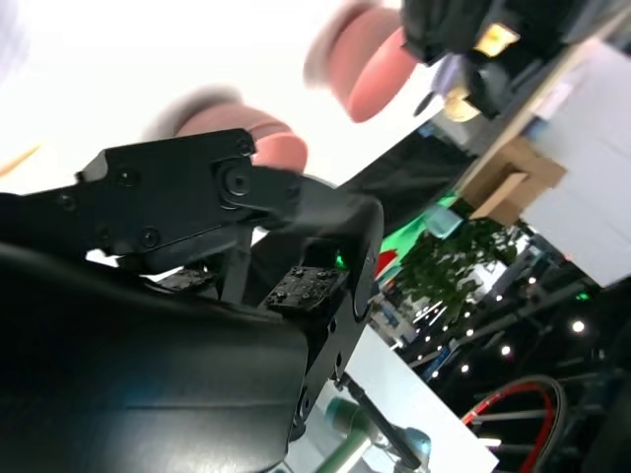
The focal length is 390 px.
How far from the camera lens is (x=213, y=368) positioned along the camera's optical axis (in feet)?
0.226

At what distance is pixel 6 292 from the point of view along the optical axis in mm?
50

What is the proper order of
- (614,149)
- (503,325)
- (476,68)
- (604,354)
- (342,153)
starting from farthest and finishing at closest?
(503,325) > (604,354) > (614,149) > (342,153) > (476,68)

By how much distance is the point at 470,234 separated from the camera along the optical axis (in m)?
3.279

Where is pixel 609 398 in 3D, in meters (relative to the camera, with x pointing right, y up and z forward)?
(2.343, -1.282, 3.085)

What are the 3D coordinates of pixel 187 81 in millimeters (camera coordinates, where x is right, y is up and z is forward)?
(-95, 115, 282)

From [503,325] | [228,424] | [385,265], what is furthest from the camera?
[503,325]

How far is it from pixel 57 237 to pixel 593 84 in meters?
2.060

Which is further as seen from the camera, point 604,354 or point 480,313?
point 480,313

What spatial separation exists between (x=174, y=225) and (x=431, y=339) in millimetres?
5779

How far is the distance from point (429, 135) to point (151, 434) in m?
1.096

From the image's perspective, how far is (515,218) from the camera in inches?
78.48

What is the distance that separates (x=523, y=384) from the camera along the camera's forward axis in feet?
13.748

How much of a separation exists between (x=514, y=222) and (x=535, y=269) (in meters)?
3.083

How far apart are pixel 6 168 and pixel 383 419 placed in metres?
0.735

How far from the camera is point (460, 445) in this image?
176.1 cm

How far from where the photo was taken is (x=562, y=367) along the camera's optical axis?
3.842m

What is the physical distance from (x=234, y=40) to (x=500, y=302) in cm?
530.0

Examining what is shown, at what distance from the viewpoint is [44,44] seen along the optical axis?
19.5 centimetres

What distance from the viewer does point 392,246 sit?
1.008 meters

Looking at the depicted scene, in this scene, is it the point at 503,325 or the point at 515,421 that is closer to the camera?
the point at 515,421

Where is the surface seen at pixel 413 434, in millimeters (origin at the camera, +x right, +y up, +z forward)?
(375, -766, 1515)
